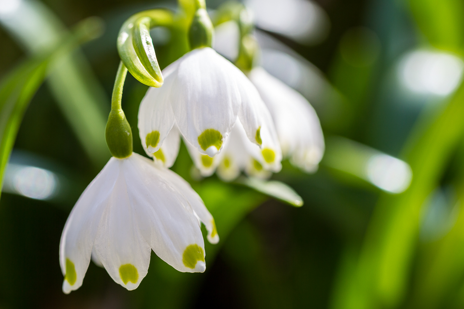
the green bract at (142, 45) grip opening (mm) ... 5
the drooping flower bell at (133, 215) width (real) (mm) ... 22
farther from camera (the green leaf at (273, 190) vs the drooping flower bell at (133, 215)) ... green leaf
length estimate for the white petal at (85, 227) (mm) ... 22
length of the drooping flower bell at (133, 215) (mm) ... 34
